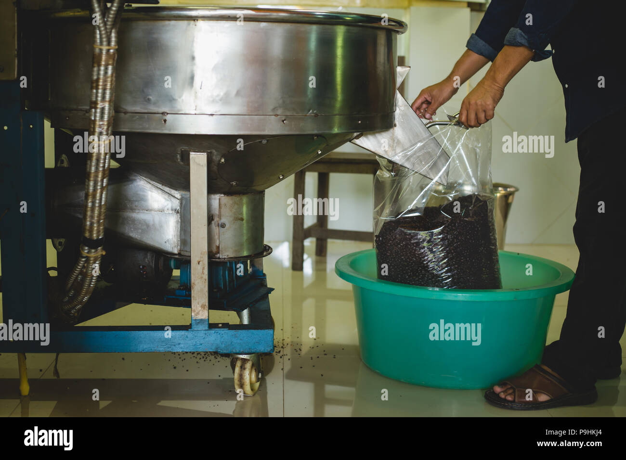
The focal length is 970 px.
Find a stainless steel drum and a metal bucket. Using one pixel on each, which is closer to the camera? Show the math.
Stainless steel drum: at (218, 91), depth ≈ 205.1 cm
Metal bucket: at (502, 209), depth ≈ 338.9 cm
Depths: 205.1 < 338.9
Closer to the camera: stainless steel drum
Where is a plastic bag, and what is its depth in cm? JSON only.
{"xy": [438, 214], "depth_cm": 238.3}
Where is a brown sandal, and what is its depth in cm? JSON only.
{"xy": [540, 385], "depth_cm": 228.8}
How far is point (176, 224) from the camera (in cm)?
228.6
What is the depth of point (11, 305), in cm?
222.8
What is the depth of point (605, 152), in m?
2.22
